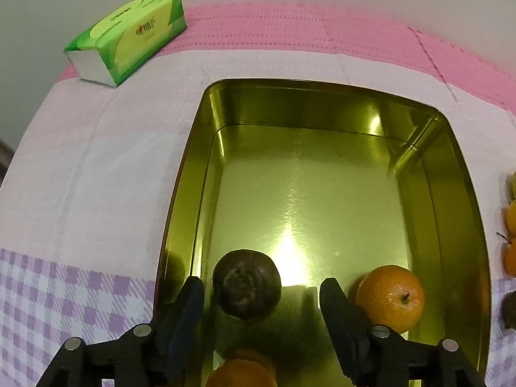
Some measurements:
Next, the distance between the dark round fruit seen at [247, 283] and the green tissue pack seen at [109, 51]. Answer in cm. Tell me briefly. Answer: Around 25.9 centimetres.
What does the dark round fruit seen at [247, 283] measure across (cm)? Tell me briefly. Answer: Close to 3.5 centimetres.
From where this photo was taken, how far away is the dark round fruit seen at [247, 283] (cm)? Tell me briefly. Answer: Looks like 12.4 centimetres.
